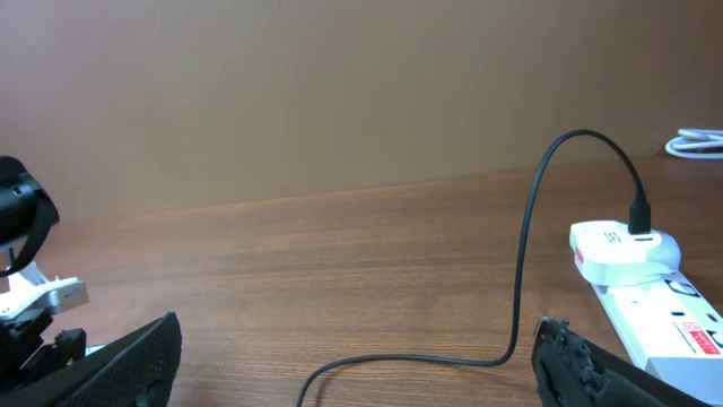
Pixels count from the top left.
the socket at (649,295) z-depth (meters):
0.284
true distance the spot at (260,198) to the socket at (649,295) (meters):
0.587
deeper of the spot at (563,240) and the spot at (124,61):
spot at (124,61)
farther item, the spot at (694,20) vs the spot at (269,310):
spot at (694,20)
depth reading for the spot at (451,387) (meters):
0.276
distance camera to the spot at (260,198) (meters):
0.693
